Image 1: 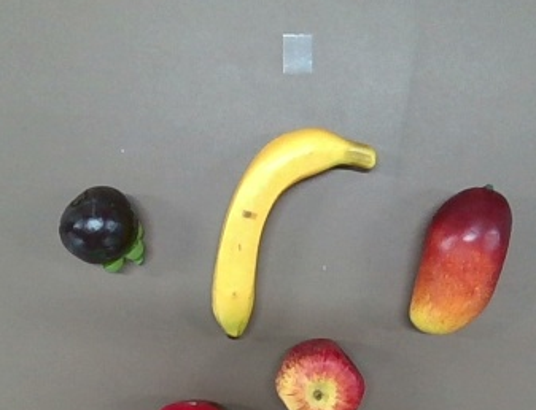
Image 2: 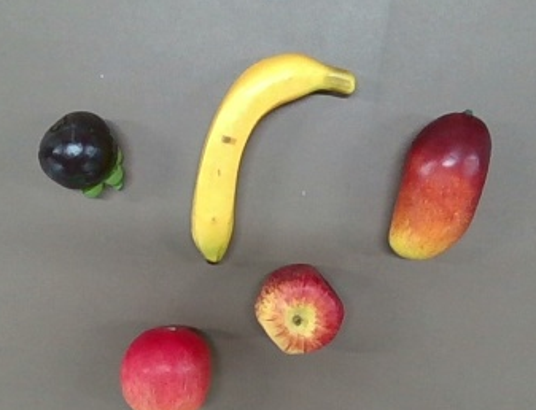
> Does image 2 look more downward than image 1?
Yes.
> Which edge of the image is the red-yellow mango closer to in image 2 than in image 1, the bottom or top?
Top.
